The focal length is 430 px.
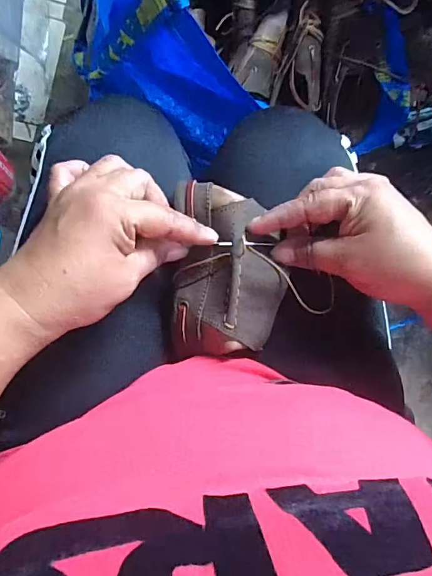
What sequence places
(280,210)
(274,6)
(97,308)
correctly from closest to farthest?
(97,308) → (280,210) → (274,6)

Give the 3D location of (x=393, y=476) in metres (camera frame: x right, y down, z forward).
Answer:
(0.079, 0.083, 0.192)

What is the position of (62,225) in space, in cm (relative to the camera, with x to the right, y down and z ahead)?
(-8.6, -3.5, 24.2)

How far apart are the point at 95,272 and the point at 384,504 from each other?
0.584 ft

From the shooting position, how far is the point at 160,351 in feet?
1.076

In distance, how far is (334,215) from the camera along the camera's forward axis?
28.1 cm

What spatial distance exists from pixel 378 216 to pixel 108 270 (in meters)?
0.167

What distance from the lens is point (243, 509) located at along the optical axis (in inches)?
6.71

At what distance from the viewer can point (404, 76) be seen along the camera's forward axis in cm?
56.6

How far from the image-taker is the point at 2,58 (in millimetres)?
522

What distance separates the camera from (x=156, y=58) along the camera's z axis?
51.4 centimetres

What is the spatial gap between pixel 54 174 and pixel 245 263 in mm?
141

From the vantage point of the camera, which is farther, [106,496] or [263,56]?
[263,56]

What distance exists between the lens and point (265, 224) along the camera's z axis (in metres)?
0.298

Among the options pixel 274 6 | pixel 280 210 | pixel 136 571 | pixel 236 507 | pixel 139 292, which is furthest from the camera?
pixel 274 6

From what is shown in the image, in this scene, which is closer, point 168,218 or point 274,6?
point 168,218

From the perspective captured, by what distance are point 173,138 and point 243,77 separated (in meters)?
0.268

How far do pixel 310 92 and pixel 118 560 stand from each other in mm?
604

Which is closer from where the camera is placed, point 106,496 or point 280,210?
point 106,496

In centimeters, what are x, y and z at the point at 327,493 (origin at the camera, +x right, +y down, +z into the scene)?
(4.6, 8.4, 17.8)

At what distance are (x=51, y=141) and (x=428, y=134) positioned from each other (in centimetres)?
68.1

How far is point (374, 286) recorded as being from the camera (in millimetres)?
275

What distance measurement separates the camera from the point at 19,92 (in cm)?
73.7
